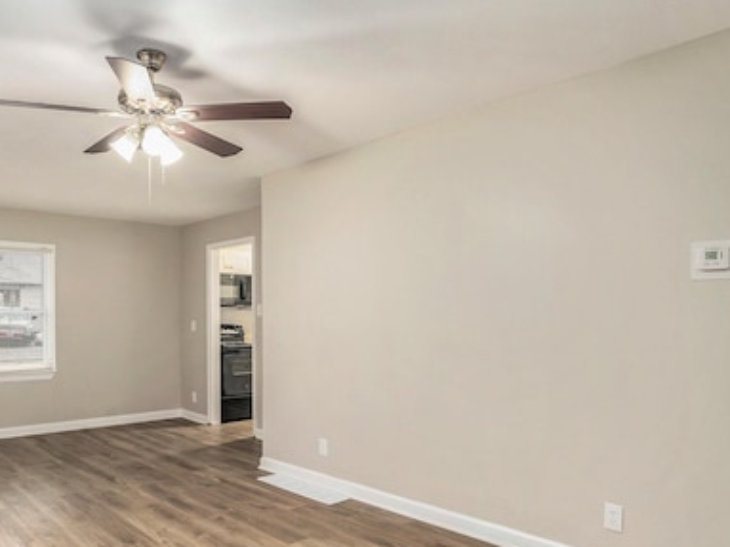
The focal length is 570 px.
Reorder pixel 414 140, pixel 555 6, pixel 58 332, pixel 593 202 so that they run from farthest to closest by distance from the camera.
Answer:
pixel 58 332 → pixel 414 140 → pixel 593 202 → pixel 555 6

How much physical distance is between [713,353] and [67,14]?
3.00 m

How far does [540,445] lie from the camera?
310cm

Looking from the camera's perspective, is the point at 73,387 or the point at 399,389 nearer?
the point at 399,389

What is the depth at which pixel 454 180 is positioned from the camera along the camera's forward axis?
354 cm

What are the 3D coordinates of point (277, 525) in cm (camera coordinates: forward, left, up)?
(341, 54, -155)

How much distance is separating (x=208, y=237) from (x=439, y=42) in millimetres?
4732

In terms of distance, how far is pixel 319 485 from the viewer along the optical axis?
4190 millimetres

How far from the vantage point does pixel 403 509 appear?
365 cm

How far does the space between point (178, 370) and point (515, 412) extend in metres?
5.14

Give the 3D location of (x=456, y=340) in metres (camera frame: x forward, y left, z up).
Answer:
(3.47, -0.52, -0.40)

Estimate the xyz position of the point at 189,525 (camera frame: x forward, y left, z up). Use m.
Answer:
(3.36, 1.09, -1.56)

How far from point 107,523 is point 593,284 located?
3111 millimetres

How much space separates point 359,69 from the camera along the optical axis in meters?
2.87

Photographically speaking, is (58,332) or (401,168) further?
(58,332)

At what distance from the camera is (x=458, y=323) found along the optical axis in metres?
3.47

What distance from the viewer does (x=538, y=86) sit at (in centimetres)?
320

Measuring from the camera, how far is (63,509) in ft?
11.6

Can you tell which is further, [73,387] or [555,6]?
[73,387]

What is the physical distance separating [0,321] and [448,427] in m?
5.00

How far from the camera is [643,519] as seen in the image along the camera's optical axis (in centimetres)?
277

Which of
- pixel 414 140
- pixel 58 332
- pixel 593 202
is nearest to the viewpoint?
pixel 593 202

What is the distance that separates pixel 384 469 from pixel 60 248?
458cm
